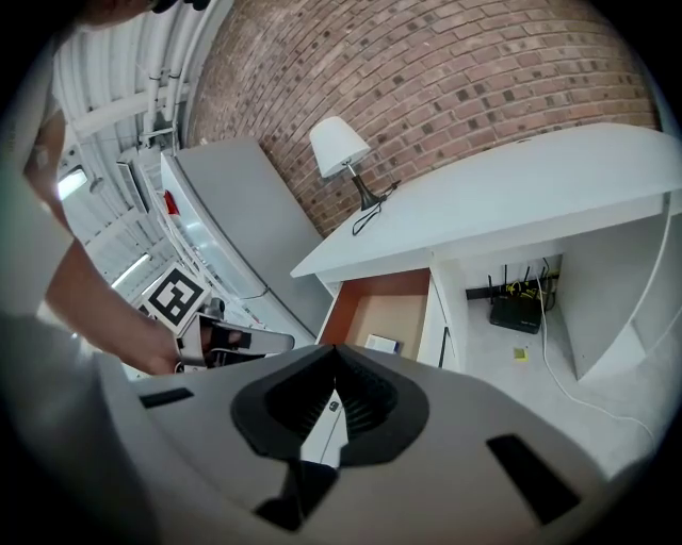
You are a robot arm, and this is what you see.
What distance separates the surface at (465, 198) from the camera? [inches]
8.7 in.

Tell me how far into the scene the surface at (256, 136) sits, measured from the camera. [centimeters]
84.7 cm.

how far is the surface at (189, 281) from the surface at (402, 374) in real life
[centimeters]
22.3 cm.

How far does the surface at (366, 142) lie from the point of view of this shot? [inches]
24.9 in.

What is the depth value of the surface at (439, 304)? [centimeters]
31.5 cm.

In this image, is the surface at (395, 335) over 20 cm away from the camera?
Yes.

